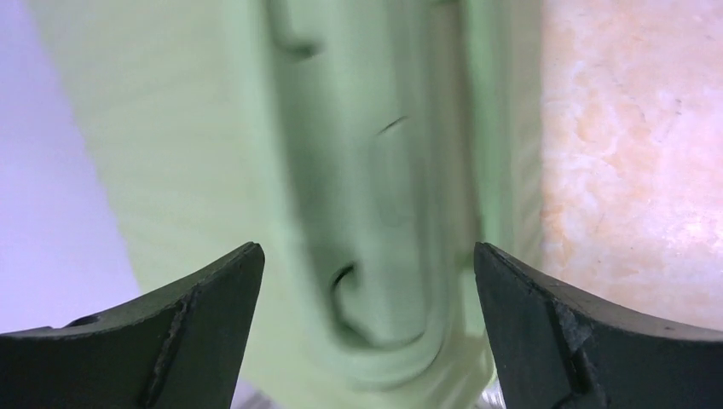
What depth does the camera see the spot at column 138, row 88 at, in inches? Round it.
10 inches
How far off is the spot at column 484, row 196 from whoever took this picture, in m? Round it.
0.19 metres
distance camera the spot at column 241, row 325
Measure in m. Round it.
0.12 metres
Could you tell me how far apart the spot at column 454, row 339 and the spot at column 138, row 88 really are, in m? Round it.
0.27 metres
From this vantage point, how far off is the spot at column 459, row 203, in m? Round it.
0.18 metres
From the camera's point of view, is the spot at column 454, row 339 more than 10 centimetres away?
yes
